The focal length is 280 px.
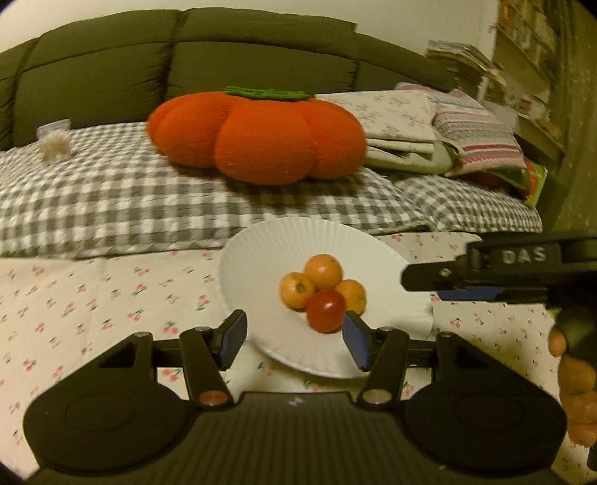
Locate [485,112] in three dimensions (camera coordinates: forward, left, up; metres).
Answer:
(0.610, -0.570, 0.414)

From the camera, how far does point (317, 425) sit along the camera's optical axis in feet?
0.167

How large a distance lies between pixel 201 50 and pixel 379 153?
0.602 m

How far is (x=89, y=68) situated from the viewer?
0.511 metres

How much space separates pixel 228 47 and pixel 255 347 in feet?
2.688

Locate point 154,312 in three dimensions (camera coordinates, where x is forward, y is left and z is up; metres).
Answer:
(0.238, 0.135, -0.059)

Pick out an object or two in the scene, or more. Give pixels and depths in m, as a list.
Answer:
- cream cherry-print cloth [93, 295]: 0.235 m
- round white ribbed paper plate [261, 257]: 0.285 m

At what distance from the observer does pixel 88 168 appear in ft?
1.026

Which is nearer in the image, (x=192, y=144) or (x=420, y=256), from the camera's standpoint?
(x=192, y=144)

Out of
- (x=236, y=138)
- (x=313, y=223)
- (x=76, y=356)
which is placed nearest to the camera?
(x=76, y=356)

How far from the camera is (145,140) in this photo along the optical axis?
490 millimetres

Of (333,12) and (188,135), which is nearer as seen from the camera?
(188,135)

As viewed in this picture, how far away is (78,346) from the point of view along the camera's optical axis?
184mm

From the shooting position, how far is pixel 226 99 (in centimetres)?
34.6

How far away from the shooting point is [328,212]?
37.8 centimetres

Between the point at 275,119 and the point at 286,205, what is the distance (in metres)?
0.114

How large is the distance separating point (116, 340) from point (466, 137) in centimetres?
77.5

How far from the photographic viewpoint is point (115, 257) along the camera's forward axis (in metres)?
0.281
